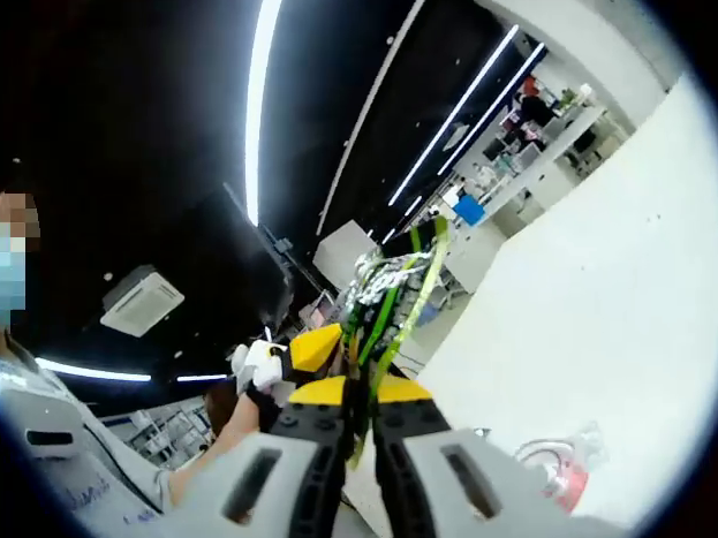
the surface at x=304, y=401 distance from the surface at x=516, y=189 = 264 centimeters.
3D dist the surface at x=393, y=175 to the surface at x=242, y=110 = 377 centimeters.
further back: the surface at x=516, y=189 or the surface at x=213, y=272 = The surface at x=213, y=272.
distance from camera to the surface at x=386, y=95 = 257 centimeters.
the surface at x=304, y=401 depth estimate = 8 centimeters.
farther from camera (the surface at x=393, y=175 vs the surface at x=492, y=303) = The surface at x=393, y=175.
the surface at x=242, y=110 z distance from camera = 139 centimeters.
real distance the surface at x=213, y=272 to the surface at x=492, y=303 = 316 centimeters.
